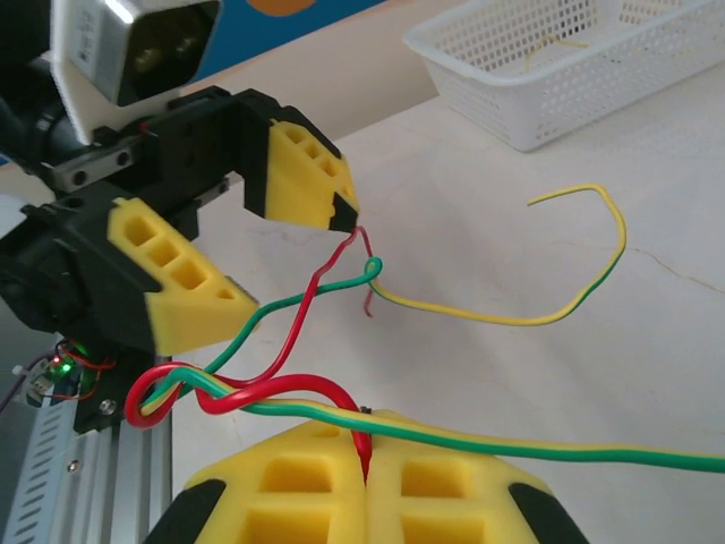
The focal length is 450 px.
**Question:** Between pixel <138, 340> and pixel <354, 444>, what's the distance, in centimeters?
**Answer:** It's about 12.2 cm.

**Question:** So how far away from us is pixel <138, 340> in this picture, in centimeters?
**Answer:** That's 16.6 cm.

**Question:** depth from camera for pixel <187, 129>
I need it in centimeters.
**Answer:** Pixel <187, 129> sits about 19.7 cm away.

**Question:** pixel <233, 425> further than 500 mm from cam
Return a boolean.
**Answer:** false

